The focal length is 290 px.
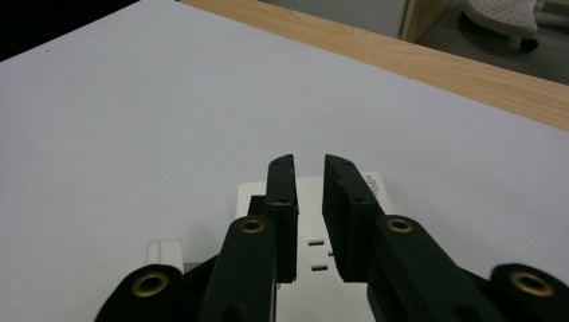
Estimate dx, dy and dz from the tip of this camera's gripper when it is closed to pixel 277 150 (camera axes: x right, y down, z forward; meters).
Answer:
(-0.014, -0.014, 0.108)

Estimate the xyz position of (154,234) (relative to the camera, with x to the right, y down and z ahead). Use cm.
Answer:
(-8.1, 4.6, 18.3)

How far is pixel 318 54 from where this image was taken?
0.303m

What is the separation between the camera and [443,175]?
0.195m

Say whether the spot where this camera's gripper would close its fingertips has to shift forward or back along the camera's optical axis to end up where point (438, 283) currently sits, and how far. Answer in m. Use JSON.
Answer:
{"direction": "back", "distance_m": 0.059}

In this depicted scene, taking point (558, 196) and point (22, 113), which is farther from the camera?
point (22, 113)

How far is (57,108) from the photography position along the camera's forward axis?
0.279m

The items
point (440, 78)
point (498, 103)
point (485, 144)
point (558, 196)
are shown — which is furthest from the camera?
point (440, 78)

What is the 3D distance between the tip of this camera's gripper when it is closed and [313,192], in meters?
0.055

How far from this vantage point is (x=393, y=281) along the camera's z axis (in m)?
0.062

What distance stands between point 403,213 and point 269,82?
170 millimetres

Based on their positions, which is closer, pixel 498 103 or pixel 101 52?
pixel 498 103

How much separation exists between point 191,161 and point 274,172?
0.143 metres

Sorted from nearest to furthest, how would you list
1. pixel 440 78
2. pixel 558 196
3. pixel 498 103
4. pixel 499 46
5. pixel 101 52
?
pixel 558 196
pixel 498 103
pixel 440 78
pixel 101 52
pixel 499 46

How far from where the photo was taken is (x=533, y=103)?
26.3 cm

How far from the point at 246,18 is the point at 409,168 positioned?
328 millimetres

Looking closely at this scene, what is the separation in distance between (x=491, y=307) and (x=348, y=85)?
0.238 m

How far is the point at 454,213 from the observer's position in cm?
17.7

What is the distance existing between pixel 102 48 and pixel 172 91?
14.7cm

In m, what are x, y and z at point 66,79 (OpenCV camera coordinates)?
(-0.233, -0.087, 0.309)

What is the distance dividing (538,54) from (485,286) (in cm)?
168.7

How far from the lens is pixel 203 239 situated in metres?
0.179

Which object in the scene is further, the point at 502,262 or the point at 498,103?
the point at 498,103

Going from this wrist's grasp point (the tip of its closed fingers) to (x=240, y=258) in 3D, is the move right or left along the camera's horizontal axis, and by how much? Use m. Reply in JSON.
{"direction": "left", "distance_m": 0.018}

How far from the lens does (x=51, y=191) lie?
0.212 metres

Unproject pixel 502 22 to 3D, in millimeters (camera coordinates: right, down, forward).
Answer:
(980, -622, 1299)

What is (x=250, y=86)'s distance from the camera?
27.6cm
